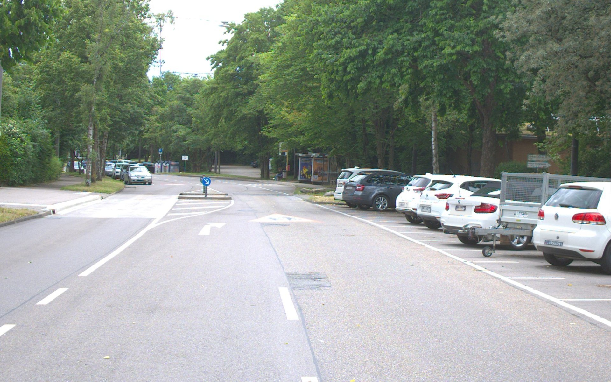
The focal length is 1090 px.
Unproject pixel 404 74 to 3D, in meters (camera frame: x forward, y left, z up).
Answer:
(36.98, -3.43, 3.78)

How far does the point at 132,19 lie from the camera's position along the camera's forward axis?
56.3 meters

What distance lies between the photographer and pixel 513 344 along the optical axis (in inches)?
388

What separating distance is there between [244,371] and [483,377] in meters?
1.78

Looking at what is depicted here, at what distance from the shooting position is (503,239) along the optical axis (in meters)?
19.9

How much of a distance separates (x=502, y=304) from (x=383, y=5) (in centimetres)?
2576

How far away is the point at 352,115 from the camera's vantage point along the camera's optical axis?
194ft

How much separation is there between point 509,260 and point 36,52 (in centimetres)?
1547

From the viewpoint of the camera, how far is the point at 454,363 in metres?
8.84

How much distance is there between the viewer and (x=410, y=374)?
8.15 meters

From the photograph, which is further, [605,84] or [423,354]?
[605,84]

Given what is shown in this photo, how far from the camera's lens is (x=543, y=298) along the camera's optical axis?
44.5 ft

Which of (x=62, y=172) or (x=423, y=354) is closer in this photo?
(x=423, y=354)

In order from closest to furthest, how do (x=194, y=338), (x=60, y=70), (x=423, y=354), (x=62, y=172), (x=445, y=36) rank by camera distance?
(x=423, y=354), (x=194, y=338), (x=445, y=36), (x=60, y=70), (x=62, y=172)

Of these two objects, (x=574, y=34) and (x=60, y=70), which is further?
(x=60, y=70)

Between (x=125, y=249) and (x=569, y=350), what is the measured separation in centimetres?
1156

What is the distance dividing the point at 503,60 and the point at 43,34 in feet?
51.6

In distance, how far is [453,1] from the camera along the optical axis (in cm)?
3663

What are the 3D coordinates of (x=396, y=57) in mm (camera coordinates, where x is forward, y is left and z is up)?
(37084, -3178, 4377)

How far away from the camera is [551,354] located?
927 centimetres

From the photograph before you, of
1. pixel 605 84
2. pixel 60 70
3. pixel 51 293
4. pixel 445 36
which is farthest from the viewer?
pixel 60 70

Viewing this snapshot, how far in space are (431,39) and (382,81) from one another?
86.5 inches

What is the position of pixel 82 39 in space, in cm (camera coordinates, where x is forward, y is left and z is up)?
(5993, 1212, 806)
